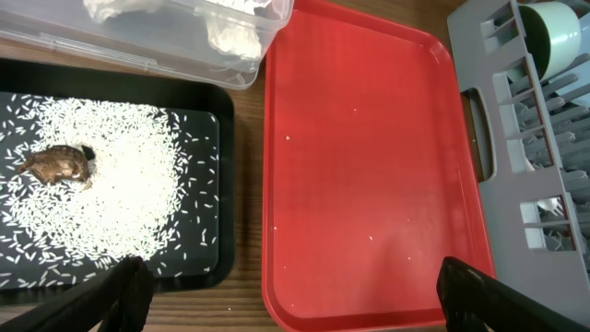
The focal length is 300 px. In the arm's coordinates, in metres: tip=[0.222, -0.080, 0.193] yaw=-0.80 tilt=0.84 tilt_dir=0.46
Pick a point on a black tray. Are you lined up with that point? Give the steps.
Black tray: pixel (28, 77)
Going straight down, the gripper lands at: (224, 271)
Gap right in the image ≈ -0.179 m
Gap up in the image ≈ 0.153 m
Image right, in the arm's axes = (cos(yaw), sin(yaw)) = (cos(-0.80), sin(-0.80)) = (0.697, -0.717)
Image up, in the arm's axes = (-sin(yaw), cos(yaw)) = (0.717, 0.697)
Move = gap right × image right + gap up × image up = -0.179 × (0.697, -0.717) + 0.153 × (0.717, 0.697) = (-0.015, 0.235) m
Goal = tip + move = (0.222, -0.080) + (-0.015, 0.235) = (0.207, 0.155) m
Length of the move = √((-0.015)² + 0.235²) = 0.235 m
Lined up (within 0.02 m)? 0.235 ≥ 0.02, so no
